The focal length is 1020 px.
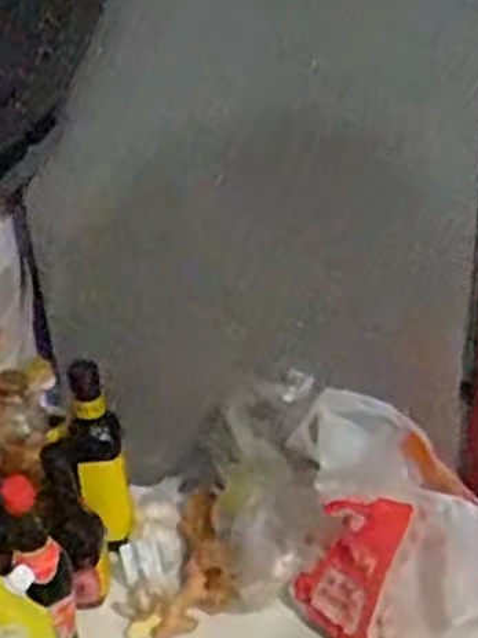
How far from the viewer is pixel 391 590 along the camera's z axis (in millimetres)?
978

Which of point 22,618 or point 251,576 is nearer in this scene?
point 22,618

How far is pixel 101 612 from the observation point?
3.465 feet

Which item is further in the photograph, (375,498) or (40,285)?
(40,285)

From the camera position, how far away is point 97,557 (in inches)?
42.16

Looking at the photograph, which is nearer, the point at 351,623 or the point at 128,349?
the point at 351,623

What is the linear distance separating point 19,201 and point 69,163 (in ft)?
0.286

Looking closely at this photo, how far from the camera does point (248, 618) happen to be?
3.438 feet

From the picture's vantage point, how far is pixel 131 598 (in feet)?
3.532

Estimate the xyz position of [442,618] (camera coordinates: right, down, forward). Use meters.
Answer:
(0.198, 0.291, 0.998)

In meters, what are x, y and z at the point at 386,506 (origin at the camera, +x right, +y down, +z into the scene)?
(0.135, 0.173, 0.943)

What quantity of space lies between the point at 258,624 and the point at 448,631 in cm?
18.9

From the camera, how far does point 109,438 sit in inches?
41.81

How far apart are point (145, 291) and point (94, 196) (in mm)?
145

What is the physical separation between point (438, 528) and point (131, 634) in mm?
335

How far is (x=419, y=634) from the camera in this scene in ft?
3.305

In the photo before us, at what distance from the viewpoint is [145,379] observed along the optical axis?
4.034ft

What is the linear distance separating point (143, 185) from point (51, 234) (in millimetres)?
137

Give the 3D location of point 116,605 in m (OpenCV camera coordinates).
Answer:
(-0.131, 0.306, 1.067)

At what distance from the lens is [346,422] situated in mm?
993

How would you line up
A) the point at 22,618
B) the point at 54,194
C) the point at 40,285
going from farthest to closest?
the point at 40,285 → the point at 54,194 → the point at 22,618

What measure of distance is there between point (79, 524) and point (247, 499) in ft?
0.603

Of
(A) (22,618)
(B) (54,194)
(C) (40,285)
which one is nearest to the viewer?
(A) (22,618)
